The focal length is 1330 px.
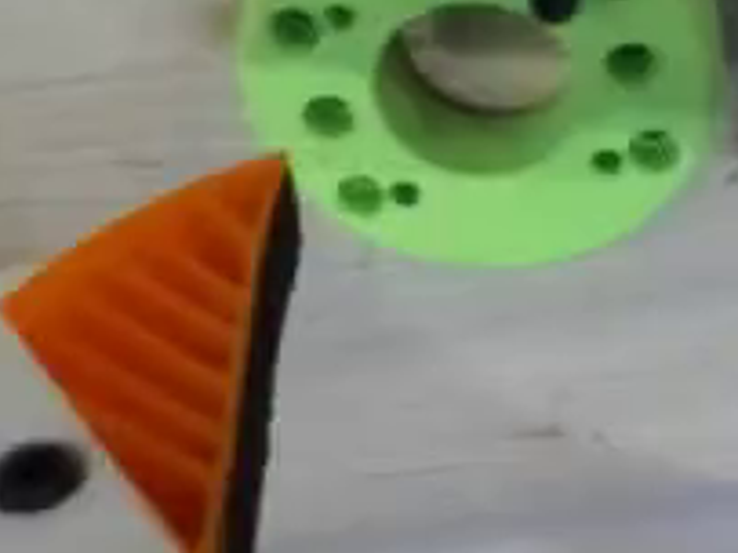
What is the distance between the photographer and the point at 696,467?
327mm

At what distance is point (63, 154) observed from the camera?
0.294 metres

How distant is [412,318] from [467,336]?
0.013m

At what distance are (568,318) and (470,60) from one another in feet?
0.239

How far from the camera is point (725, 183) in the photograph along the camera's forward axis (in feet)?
0.879

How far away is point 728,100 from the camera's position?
254mm

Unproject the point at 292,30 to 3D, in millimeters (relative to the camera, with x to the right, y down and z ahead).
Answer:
(-14, -45, 243)

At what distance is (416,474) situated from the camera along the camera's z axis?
1.133 ft

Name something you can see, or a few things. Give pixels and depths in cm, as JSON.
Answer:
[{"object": "disc", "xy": [332, 45], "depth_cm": 23.8}]

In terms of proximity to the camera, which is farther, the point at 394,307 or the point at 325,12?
the point at 394,307

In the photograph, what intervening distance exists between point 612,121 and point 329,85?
52mm

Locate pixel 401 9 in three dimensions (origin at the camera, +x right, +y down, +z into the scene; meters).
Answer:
(0.006, -0.047, 0.230)

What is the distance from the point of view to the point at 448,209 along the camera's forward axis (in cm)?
25.9

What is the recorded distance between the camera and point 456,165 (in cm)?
25.4

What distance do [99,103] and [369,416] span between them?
0.103m

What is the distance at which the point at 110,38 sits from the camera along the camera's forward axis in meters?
0.272
